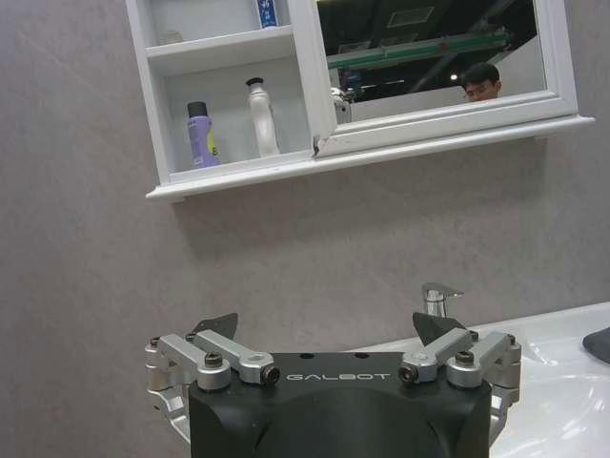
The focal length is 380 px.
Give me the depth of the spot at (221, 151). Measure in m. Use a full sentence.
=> The distance between the lens and the spot at (221, 151) is 0.751 m.
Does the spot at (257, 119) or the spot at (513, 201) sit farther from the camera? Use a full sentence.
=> Between the spot at (257, 119) and the spot at (513, 201), the greater distance from the camera belongs to the spot at (513, 201).
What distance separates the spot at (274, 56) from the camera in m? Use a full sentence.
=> The camera is separated from the spot at (274, 56) by 0.734 m.
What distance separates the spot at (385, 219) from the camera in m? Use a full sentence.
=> Looking through the camera, the spot at (385, 219) is about 0.767 m away.
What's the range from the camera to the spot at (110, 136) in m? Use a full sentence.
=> The spot at (110, 136) has a depth from the camera of 0.745 m.
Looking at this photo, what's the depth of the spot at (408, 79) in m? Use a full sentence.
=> The camera sees the spot at (408, 79) at a depth of 0.681 m.
